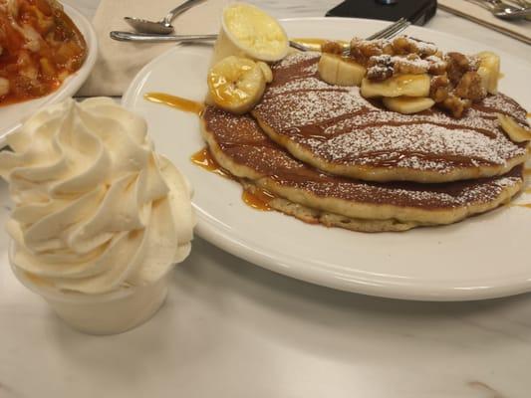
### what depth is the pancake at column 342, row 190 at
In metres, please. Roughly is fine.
roughly 0.40 meters

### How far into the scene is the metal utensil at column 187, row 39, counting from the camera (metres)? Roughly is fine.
roughly 0.53 meters

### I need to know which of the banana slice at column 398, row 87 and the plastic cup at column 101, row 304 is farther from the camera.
the banana slice

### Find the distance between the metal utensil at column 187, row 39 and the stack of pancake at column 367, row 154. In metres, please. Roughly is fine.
roughly 0.18 meters

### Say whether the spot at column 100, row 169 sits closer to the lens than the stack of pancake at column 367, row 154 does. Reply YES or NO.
YES

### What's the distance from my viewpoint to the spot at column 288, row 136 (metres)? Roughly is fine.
roughly 0.42 meters

